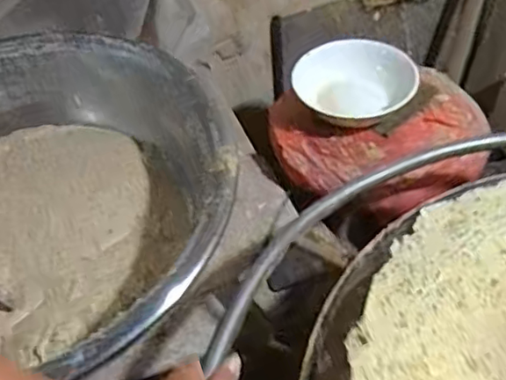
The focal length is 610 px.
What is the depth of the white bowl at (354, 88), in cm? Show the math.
Endpoints: (290, 82), (419, 82)
Real size ≈ 20.2 cm
Size in pixels = 419 - 290 = 129 px
Depth = focal length * real size / size in pixels = 610 * 20.2 / 129 = 95.5 cm
